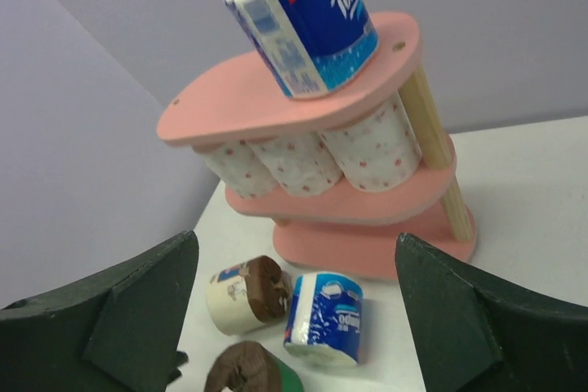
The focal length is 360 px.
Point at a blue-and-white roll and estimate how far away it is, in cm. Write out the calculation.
Position in the image: (323, 327)
Opposite edges: (289, 315), (360, 322)
Span in pixels = sqrt((360 - 289)^2 + (322 - 315)^2) = 71 px
True span: about 10.4 cm
Distance from the camera = focal length * true span / span in pixels = 360 * 10.4 / 71 = 52.7 cm
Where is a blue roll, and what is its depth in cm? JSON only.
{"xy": [314, 36], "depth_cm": 29.7}
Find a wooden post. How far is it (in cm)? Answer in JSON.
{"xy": [414, 91], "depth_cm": 35.5}
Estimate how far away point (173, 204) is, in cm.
96.7
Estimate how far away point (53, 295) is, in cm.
8.2
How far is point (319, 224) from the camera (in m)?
0.705
